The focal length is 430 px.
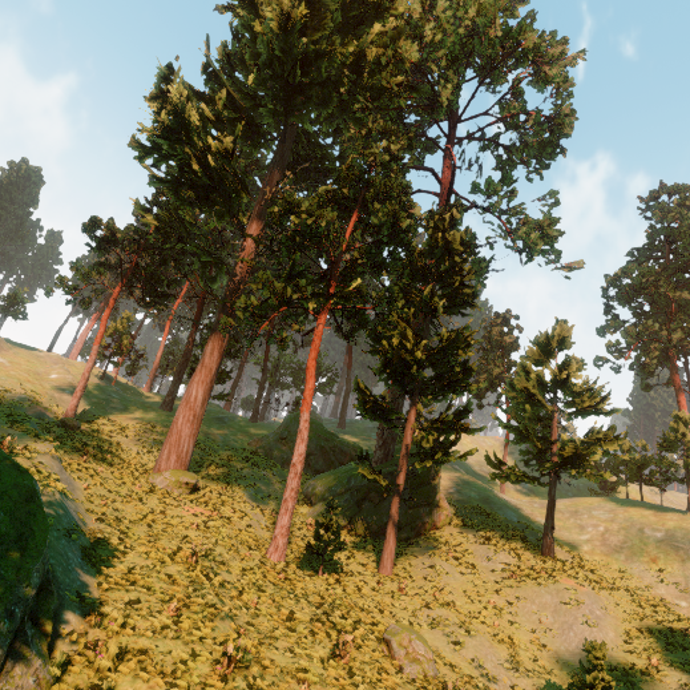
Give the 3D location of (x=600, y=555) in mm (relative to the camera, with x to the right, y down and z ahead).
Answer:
(19062, 15728, 33146)

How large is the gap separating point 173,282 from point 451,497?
30.2 metres

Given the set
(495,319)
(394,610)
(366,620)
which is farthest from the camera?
(495,319)

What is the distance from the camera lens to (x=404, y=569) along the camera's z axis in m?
24.3

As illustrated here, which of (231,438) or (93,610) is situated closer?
(93,610)

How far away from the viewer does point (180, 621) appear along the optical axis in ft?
40.4

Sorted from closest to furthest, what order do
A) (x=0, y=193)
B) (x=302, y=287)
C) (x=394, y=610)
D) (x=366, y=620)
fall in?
1. (x=366, y=620)
2. (x=394, y=610)
3. (x=302, y=287)
4. (x=0, y=193)

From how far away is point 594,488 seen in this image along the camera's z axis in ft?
224

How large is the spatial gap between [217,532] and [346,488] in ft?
38.7

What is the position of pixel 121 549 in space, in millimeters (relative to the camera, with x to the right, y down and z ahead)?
(-8184, 7460, 15383)

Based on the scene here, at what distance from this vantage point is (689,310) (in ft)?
171

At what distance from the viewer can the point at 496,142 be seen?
41740 millimetres

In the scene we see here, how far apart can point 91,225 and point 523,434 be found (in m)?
36.4

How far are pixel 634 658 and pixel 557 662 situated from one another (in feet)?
11.6

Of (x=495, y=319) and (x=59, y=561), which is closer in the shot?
(x=59, y=561)

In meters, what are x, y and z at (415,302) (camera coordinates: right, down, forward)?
(4.28, -2.65, 26.36)

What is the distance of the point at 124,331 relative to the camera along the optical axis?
50.6 m

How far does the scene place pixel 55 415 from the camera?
3091 cm

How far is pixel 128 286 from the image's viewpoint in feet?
111

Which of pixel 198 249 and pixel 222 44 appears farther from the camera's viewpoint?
pixel 222 44

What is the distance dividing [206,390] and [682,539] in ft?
119

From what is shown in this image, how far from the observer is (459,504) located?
3625 centimetres

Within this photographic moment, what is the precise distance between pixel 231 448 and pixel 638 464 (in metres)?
40.4
